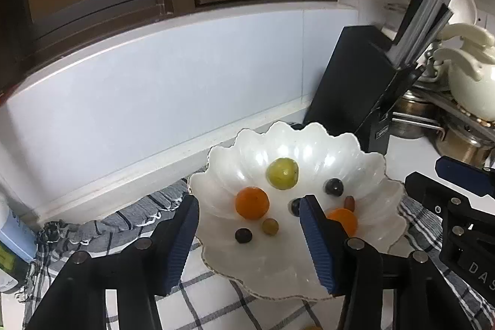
<question>Please work out how wide the green plum at (282,173) is.</question>
<answer>Somewhere near 5.0 centimeters.</answer>
<question>How far from the camera would you say the white scalloped bowl at (289,274) is?</question>
<answer>About 24.4 centimeters from the camera.</answer>
<question>Need the farther of the checked cloth at (236,320) and the green plum at (282,173) from the camera.</question>
<answer>My answer is the green plum.</answer>
<question>How far does the small olive fruit at (271,226) lie from the point of view of this shot?</question>
<answer>The camera is 28.6 centimeters from the small olive fruit at (271,226).</answer>
